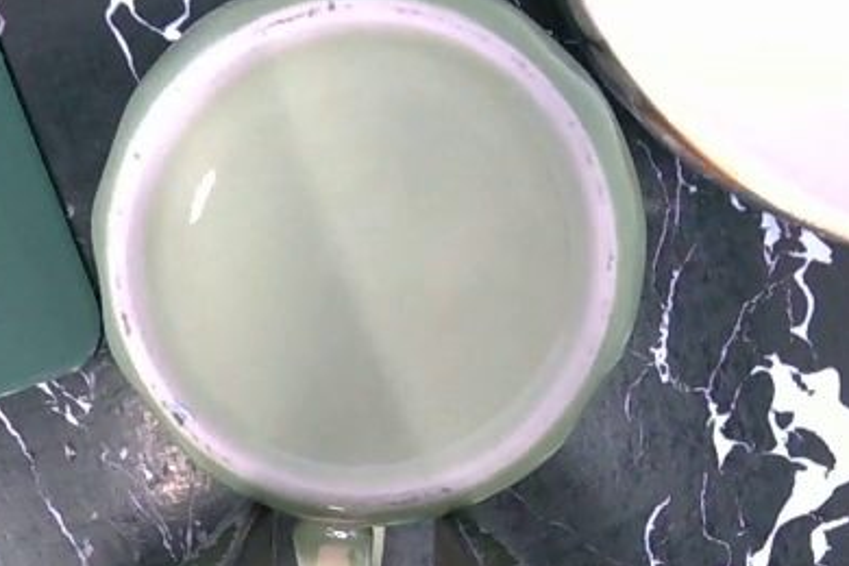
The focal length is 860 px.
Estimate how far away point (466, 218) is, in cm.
11.7
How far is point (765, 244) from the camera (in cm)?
19.8
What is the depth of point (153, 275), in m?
0.120
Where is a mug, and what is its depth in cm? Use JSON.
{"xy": [371, 220], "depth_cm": 11.7}
